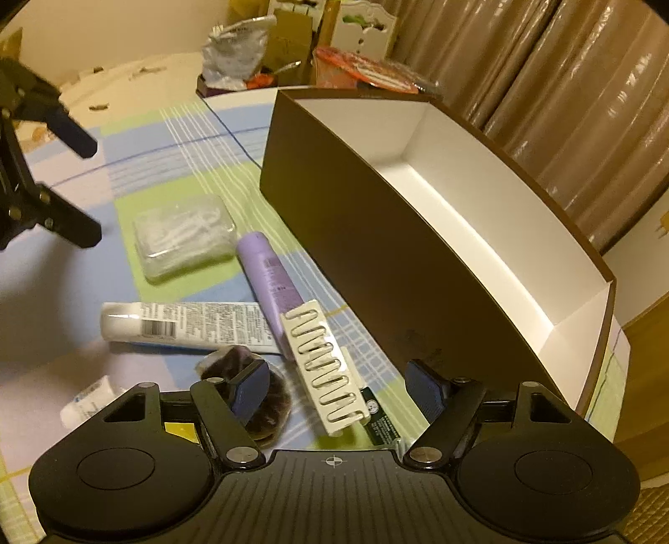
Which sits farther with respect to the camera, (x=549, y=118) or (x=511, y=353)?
(x=549, y=118)

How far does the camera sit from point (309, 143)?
22.7 cm

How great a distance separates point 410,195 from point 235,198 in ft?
0.74

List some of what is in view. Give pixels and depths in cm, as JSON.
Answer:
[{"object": "dark packet", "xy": [383, 426], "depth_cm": 21.0}]

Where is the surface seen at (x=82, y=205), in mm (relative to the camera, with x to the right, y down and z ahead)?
(-262, -88, 238)

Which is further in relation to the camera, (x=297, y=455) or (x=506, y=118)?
(x=506, y=118)

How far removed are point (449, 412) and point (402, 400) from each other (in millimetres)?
173

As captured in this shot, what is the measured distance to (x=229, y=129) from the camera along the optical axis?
373 millimetres

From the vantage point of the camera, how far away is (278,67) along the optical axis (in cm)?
101.4

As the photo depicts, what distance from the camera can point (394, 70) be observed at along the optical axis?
46.6cm

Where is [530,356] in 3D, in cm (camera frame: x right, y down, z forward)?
(10.9, 3.7, 14.7)

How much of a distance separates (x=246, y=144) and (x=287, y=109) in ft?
0.51

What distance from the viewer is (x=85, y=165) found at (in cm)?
26.6

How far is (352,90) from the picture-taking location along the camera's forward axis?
0.912 ft

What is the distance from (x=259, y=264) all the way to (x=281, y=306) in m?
0.04

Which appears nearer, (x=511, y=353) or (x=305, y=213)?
(x=511, y=353)

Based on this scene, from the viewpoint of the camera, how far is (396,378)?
24.6 cm

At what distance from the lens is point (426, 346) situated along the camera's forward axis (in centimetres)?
21.4
